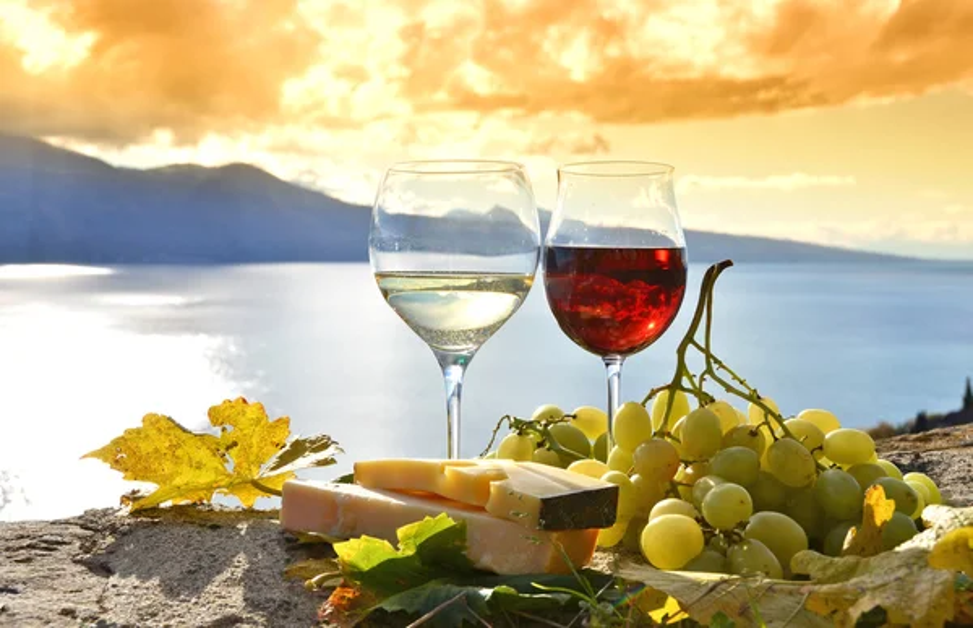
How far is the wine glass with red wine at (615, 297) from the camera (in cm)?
66.6
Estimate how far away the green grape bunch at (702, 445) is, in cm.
57.2
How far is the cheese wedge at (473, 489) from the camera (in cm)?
53.6
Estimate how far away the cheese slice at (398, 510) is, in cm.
55.6
